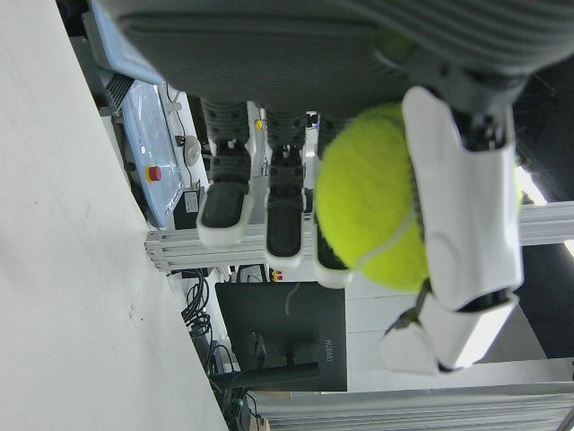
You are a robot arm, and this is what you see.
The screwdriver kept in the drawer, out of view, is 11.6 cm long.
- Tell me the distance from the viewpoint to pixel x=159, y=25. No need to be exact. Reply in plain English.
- Somewhere near 81 mm.
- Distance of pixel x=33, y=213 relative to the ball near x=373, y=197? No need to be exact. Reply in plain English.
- 382 mm or so.
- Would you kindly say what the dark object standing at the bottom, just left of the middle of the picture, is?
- It is a black computer monitor on a stand, seen from behind.
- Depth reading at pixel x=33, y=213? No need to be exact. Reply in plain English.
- Roughly 388 mm from the viewpoint.
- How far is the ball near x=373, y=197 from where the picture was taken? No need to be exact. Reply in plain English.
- 108 mm, roughly.
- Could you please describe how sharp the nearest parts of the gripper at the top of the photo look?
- The nearest parts of the gripper at the top look blurry and out of focus.
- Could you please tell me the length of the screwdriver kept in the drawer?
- 11.6 cm
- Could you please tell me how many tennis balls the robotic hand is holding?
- Just one
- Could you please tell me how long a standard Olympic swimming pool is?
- 50 metres
